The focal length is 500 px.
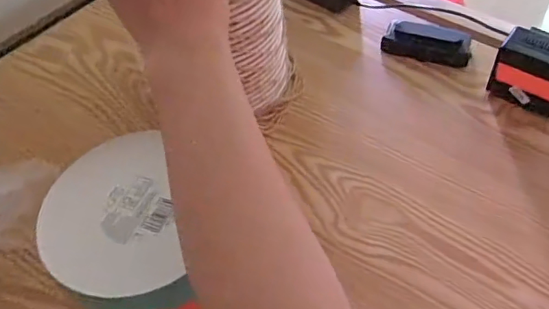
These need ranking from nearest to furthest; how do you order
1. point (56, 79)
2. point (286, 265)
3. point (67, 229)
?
point (286, 265), point (67, 229), point (56, 79)

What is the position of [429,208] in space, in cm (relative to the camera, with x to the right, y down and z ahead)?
(15.3, 5.3, 48.6)

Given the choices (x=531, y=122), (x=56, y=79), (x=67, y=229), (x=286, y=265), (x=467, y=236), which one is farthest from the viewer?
(x=56, y=79)

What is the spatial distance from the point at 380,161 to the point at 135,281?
29.3 centimetres

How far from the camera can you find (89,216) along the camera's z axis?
0.356 m

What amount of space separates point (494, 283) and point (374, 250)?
10.9 cm

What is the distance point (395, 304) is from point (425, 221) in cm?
8.8

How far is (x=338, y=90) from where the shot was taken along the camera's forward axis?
0.589 meters

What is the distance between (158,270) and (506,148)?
388mm

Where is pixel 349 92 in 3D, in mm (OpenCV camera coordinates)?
(90, -73, 587)

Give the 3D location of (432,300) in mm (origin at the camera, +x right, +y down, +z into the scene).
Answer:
(136, 126, 431)

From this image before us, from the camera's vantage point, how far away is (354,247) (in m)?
0.461

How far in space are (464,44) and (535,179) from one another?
0.611 feet

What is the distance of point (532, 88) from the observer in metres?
0.517

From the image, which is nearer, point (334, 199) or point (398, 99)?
point (334, 199)

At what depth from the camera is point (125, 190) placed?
1.213 ft

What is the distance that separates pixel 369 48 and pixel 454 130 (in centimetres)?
15.8

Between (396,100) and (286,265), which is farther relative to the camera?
(396,100)

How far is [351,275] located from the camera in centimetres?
44.6

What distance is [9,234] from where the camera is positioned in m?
0.474

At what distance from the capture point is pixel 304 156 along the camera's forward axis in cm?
53.0

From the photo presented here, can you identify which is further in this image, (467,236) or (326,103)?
(326,103)

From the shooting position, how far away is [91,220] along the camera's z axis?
35.4 centimetres
